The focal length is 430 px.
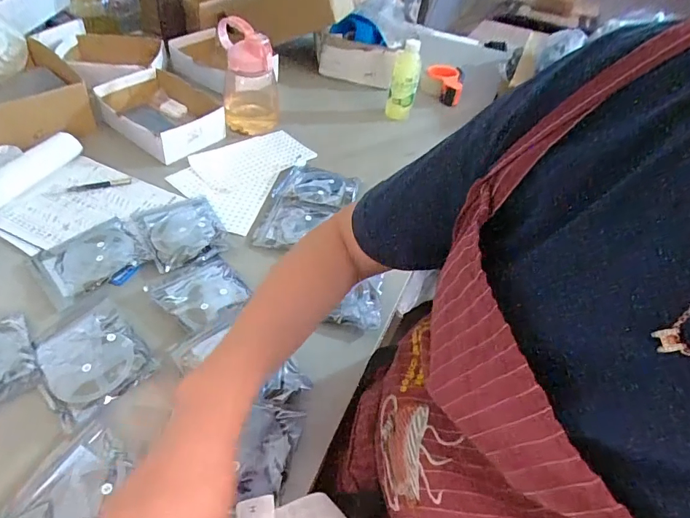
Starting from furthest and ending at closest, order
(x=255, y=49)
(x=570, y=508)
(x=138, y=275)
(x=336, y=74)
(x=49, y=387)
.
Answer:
1. (x=336, y=74)
2. (x=255, y=49)
3. (x=138, y=275)
4. (x=49, y=387)
5. (x=570, y=508)

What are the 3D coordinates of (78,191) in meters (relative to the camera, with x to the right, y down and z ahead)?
(-0.477, -0.121, 0.723)

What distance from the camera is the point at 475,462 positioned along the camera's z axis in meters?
0.281

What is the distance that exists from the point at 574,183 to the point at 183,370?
0.457 metres

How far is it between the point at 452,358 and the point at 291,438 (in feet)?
0.870

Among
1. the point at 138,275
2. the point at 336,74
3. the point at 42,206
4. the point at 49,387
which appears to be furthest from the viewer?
the point at 336,74

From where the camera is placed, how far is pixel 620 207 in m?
0.221

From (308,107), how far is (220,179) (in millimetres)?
334

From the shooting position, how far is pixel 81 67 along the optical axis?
0.893 meters

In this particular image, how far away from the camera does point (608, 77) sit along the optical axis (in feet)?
0.805

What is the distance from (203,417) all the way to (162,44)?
3.337 ft

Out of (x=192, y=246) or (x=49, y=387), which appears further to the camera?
(x=192, y=246)

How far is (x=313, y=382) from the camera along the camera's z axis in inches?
20.90

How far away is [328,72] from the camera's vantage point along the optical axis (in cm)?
111.7

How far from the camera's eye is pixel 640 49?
0.800ft

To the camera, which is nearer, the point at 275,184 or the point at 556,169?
the point at 556,169

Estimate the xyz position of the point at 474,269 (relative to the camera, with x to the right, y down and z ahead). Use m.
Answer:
(0.075, 0.006, 0.260)

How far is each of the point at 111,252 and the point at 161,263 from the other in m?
0.076

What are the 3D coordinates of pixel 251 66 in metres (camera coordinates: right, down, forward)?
(-0.187, -0.382, 0.837)

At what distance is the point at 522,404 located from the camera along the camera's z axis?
0.229 meters

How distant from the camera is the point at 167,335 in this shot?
21.40 inches

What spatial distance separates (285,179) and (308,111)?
0.934 feet

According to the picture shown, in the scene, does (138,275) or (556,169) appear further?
(138,275)
